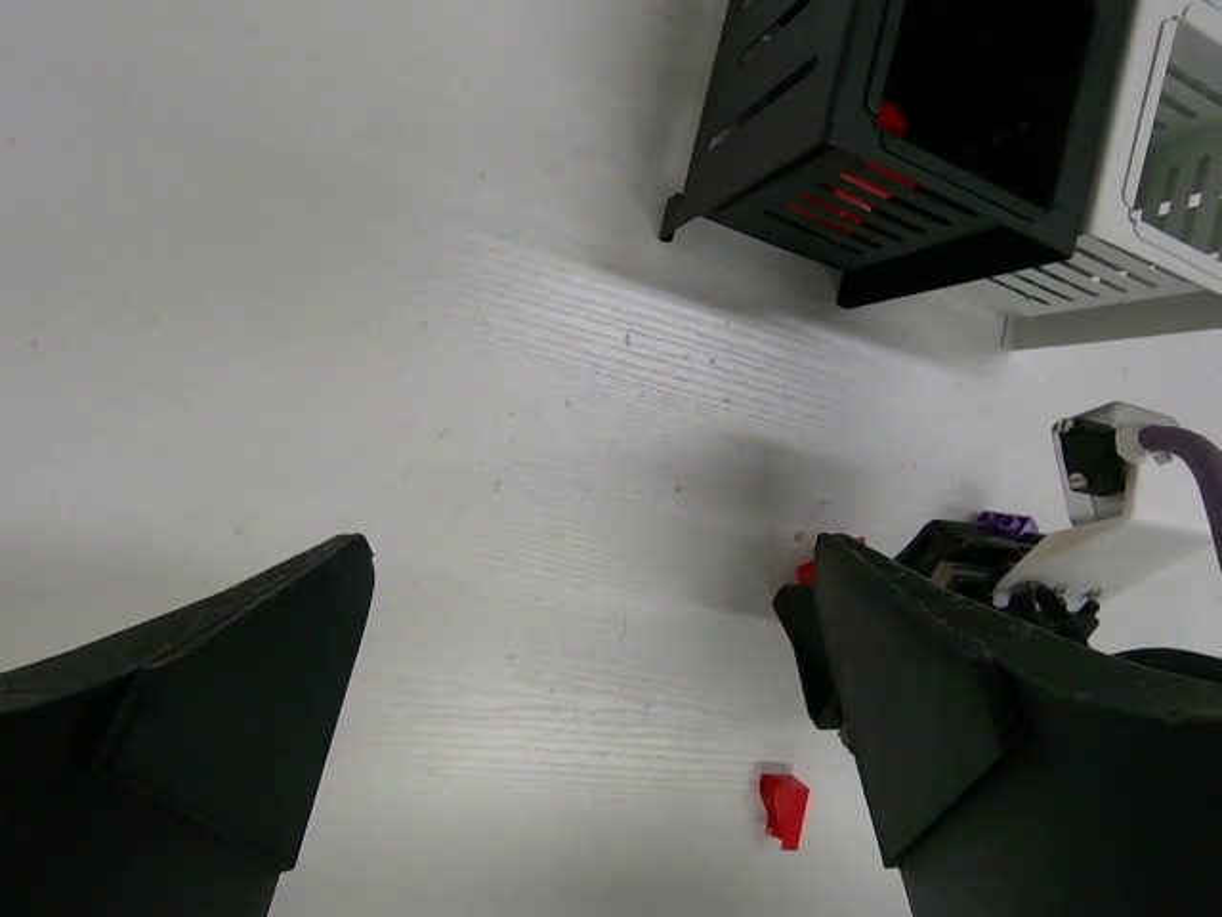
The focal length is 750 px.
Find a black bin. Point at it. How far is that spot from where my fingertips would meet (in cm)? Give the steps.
Where the fingertips would meet: at (587, 550), depth: about 14.9 cm
Black bin: at (913, 100), depth: about 32.0 cm
Ahead = object depth - fingertip depth = 32.0 - 14.9 = 17.1 cm
Right of the fingertips: about 13.4 cm
Down from the fingertips: about -17.6 cm
Total distance = sqrt(ahead^2 + right^2 + down^2) = sqrt(17.1^2 + 13.4^2 + (-17.6)^2) = 28.0 cm
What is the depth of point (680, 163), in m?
0.345
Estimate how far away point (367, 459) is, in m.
0.308
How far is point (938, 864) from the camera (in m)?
0.095
